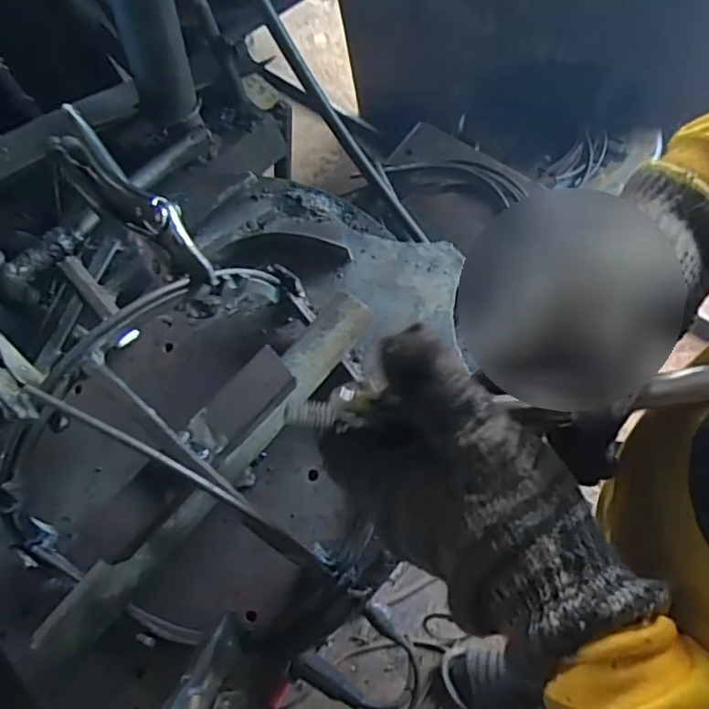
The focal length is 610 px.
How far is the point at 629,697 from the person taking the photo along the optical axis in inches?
8.17

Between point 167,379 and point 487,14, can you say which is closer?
point 167,379

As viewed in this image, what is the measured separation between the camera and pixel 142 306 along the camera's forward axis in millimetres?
365

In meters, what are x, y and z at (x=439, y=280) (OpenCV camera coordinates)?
(0.065, -0.057, 0.467)

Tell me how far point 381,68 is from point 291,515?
1204mm

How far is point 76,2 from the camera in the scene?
59.7cm

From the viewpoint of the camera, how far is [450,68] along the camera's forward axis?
1237 millimetres

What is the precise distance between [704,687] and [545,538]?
0.226 feet

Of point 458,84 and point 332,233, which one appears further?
point 458,84

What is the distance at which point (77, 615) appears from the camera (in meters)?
0.36

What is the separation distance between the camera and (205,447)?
0.34 meters

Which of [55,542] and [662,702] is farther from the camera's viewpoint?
[55,542]

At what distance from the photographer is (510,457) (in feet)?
0.80

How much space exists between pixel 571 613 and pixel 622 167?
90.8cm

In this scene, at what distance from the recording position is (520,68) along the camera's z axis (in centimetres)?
115.3

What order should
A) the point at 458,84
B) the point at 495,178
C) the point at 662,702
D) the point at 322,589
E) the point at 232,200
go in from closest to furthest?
the point at 662,702 → the point at 322,589 → the point at 232,200 → the point at 495,178 → the point at 458,84

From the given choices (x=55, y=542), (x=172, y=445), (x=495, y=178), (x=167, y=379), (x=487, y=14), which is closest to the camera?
(x=172, y=445)

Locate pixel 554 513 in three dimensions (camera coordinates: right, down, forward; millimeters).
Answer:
(77, 61, 234)

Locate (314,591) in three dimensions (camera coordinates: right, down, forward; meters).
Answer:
(-0.024, 0.144, 0.370)

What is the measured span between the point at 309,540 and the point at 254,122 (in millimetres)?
420

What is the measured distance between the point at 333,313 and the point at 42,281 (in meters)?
0.30

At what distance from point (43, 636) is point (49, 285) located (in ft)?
1.01

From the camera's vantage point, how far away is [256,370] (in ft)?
1.15
